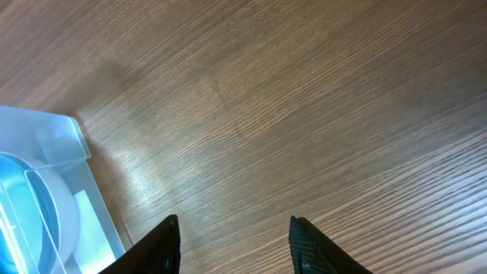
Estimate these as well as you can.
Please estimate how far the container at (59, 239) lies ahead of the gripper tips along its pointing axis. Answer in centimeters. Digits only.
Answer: 15
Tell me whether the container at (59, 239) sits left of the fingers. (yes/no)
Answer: yes
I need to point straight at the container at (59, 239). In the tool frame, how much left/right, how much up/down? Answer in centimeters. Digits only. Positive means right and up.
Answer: (-22, -17)
